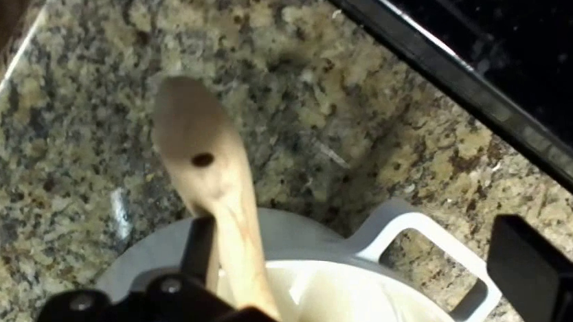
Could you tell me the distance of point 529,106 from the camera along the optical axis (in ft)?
0.904

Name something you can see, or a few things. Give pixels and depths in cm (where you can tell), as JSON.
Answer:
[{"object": "black stove", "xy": [542, 28], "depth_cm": 27.4}, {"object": "cream pot", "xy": [294, 233], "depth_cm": 27.2}, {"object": "wooden spatula", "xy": [202, 136]}, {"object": "counter", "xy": [109, 75], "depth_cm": 28.0}]

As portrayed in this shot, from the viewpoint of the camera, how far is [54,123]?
279 millimetres

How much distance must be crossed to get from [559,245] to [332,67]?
0.746ft

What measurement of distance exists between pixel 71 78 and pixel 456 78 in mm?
212

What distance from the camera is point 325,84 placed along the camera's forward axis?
1.018 feet

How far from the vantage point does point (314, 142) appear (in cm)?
31.9

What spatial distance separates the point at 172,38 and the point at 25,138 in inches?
3.93

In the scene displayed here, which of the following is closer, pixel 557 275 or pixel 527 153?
pixel 557 275

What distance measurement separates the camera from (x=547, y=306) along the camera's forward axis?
0.130 metres

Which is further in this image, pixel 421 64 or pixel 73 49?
pixel 421 64

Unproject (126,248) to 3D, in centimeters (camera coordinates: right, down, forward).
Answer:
(-10.0, 5.5, 30.8)

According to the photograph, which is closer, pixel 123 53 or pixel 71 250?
pixel 123 53

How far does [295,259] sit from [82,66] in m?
0.161

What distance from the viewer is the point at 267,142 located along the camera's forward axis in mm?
312

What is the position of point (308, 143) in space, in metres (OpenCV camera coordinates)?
(0.013, -0.011, 0.318)

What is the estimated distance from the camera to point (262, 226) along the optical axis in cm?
27.5

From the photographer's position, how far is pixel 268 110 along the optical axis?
30.6 centimetres
